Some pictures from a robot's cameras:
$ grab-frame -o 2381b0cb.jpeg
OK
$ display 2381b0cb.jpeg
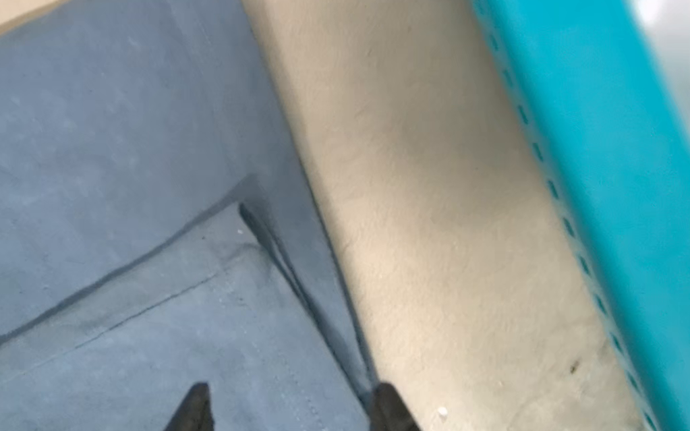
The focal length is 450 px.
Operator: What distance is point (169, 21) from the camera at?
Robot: 153 mm
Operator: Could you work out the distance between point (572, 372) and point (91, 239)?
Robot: 166 mm
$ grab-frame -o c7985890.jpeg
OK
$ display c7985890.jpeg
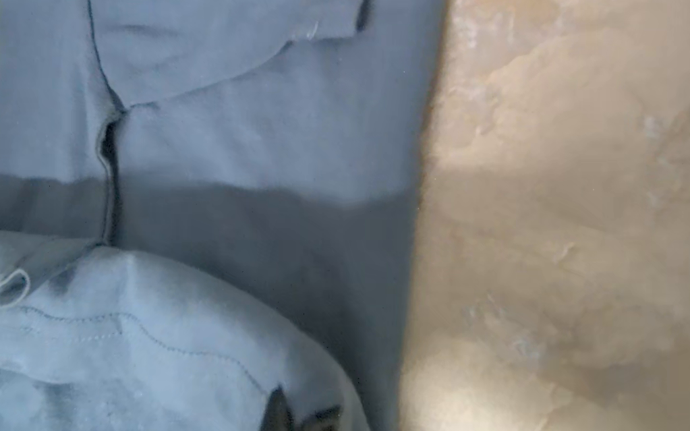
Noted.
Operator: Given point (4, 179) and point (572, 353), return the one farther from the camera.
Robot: point (4, 179)
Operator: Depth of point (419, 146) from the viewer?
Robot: 136 mm
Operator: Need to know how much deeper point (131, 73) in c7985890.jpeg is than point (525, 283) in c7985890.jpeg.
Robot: 35 mm
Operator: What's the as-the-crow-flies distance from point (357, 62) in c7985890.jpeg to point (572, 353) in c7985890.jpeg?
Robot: 92 mm
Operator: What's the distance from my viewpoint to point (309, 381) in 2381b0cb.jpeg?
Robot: 160 mm
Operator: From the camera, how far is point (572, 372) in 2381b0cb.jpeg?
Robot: 160 mm
